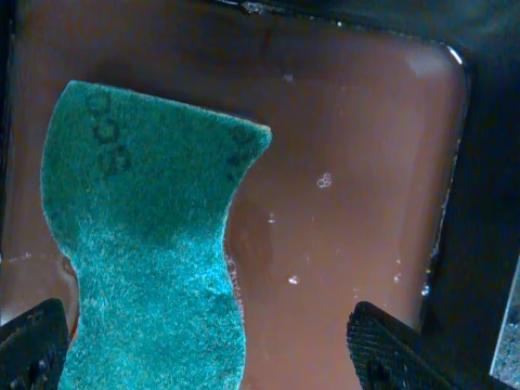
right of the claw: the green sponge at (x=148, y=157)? nope
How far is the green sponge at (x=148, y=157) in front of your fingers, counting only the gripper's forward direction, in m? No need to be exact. 0.03
